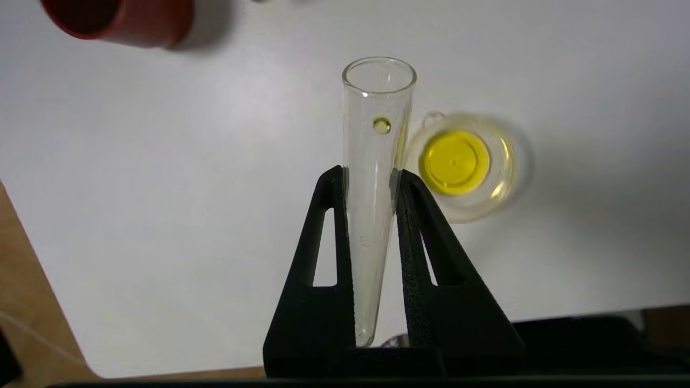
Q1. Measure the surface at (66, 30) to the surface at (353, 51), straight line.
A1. 23.1cm

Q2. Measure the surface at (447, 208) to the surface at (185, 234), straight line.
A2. 29.0cm

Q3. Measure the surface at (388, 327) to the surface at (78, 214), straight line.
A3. 39.6cm

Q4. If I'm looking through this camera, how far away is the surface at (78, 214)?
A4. 42.4cm

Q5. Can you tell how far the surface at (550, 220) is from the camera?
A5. 31.4cm

